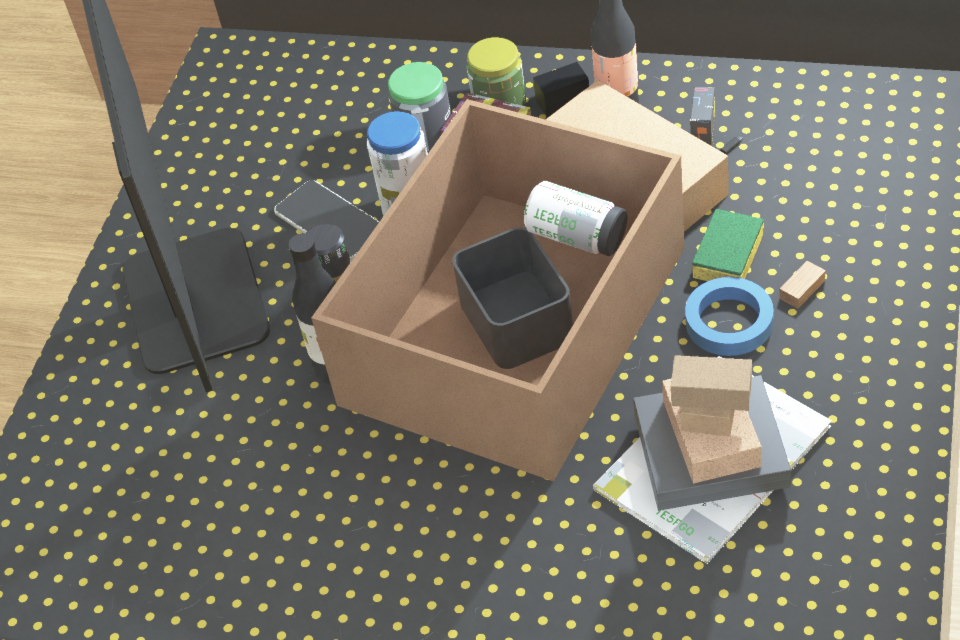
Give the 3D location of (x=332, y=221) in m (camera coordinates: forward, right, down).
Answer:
(2.316, -0.202, -0.135)

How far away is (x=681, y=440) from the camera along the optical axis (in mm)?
1933

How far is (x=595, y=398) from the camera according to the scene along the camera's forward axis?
2059mm

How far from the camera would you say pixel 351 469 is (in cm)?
205.1

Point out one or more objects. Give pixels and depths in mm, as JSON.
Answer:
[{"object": "phone", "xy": [326, 209], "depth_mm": 2332}, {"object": "sponge", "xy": [727, 246], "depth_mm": 2172}]

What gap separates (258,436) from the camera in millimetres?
2100

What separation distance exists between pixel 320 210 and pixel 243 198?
12.2 centimetres

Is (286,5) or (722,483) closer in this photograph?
(722,483)

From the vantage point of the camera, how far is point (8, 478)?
2.103m

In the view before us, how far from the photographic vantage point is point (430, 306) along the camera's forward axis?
7.223ft

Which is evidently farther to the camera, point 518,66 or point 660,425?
point 518,66

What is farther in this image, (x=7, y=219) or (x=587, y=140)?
(x=7, y=219)

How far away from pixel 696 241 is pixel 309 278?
0.535 meters

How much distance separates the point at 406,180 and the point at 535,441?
0.454 m

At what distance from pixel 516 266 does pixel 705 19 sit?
1.860 ft

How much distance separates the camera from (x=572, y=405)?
198.7 cm

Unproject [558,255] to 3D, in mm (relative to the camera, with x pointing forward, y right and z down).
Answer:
(2233, 103, -85)

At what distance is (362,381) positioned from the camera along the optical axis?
2042 mm
